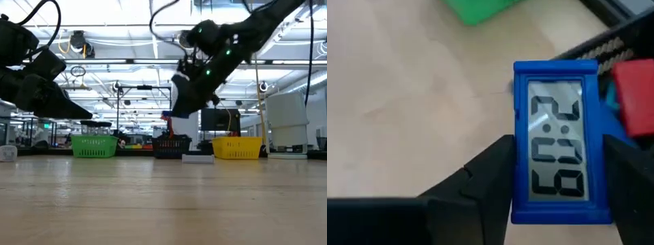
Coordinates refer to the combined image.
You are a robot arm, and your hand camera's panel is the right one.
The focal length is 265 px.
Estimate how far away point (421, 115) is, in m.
0.234
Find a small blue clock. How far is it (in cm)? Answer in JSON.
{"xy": [558, 151], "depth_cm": 9.7}
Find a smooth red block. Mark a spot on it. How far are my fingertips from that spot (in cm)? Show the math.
Where the fingertips would meet: at (555, 144), depth ≈ 10.9 cm
Smooth red block: at (642, 98), depth ≈ 21.0 cm
Forward = object depth − fingertip depth = 21.0 − 10.9 = 10.1 cm
Right of the fingertips ≈ 7.9 cm
Down from the fingertips ≈ -2.0 cm
Distance = √(forward² + right² + down²) = √(10.1² + 7.9² + (-2.0)²) = 13.0 cm
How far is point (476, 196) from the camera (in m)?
0.059
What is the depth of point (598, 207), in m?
0.090
